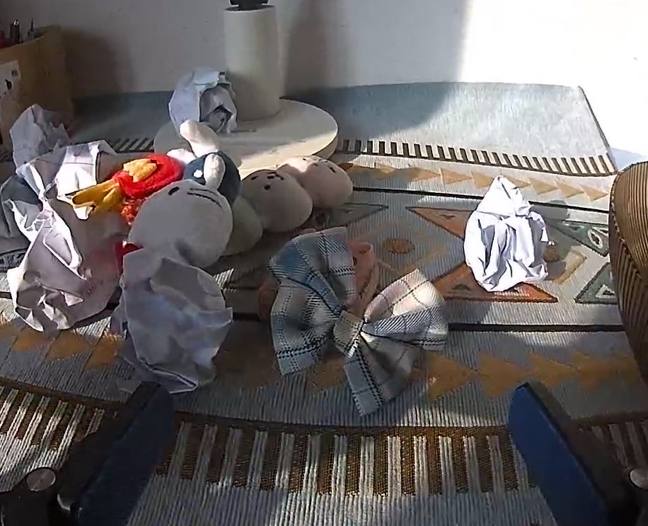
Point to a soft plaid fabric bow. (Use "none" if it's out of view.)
(354, 322)

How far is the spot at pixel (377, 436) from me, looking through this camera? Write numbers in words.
Seventeen centimetres

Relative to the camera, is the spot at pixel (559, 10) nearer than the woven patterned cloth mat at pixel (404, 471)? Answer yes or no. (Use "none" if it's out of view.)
No

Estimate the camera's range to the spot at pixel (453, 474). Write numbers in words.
Fifteen centimetres

